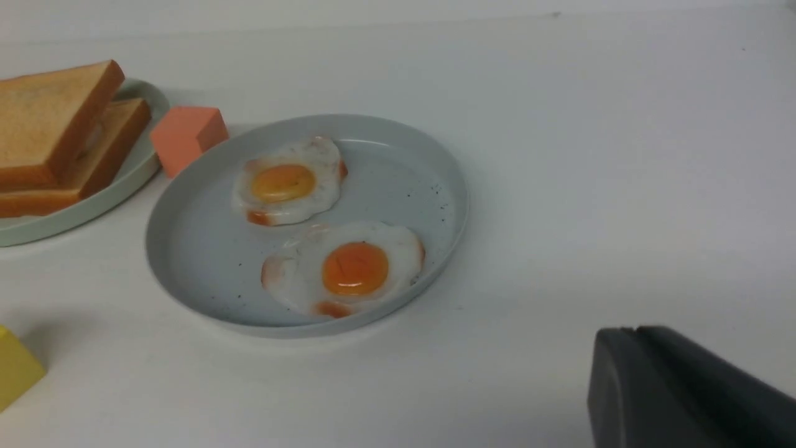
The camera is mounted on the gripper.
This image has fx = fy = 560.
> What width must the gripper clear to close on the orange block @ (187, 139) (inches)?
Looks like 1.9 in.
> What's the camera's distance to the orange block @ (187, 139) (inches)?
14.4 in or so.
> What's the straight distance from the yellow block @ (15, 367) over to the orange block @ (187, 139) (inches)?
~6.5 in
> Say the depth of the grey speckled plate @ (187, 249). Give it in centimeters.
About 33.3 cm from the camera.
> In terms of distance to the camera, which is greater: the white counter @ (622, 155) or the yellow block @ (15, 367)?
It would be the white counter.
